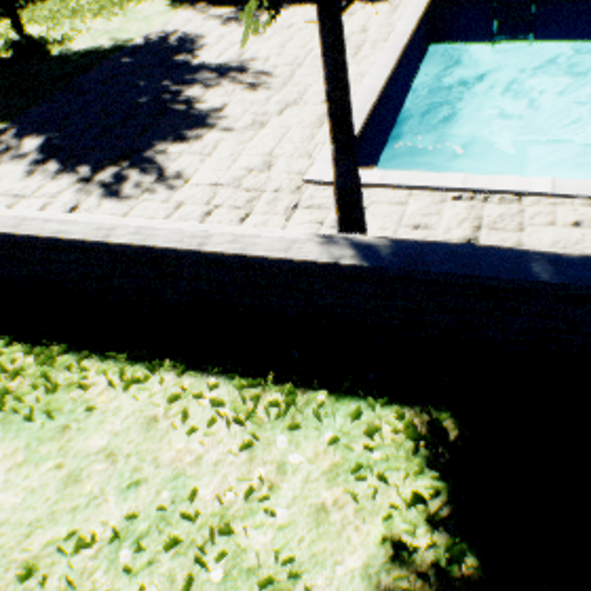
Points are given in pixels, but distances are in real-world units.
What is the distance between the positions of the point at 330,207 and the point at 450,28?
8.29 m

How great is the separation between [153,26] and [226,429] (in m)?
10.9

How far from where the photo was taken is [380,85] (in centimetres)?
909

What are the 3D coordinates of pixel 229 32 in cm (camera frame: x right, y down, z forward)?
(-124, -495, 1213)

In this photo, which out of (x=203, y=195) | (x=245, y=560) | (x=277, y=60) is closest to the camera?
(x=245, y=560)

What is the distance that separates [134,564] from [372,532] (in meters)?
1.34

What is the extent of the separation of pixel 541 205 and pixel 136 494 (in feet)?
14.4

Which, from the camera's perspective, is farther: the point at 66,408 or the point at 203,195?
the point at 203,195

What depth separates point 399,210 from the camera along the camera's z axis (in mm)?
6559

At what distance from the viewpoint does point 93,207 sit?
287 inches

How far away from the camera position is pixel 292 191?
710 centimetres

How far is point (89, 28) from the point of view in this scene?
13.5 metres

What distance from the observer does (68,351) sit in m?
5.44

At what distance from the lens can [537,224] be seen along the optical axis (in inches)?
240

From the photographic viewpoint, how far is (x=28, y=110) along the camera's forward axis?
9.98 m

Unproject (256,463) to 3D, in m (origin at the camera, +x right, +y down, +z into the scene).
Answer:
(-0.24, 1.03, 4.41)

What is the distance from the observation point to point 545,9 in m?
12.4

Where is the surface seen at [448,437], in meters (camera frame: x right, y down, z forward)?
(0.96, 0.86, 4.38)

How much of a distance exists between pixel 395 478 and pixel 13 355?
312cm

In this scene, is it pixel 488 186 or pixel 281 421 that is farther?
pixel 488 186

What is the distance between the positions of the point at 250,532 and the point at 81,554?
38.3 inches

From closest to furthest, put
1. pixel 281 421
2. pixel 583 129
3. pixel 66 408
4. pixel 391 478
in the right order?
pixel 391 478 → pixel 281 421 → pixel 66 408 → pixel 583 129
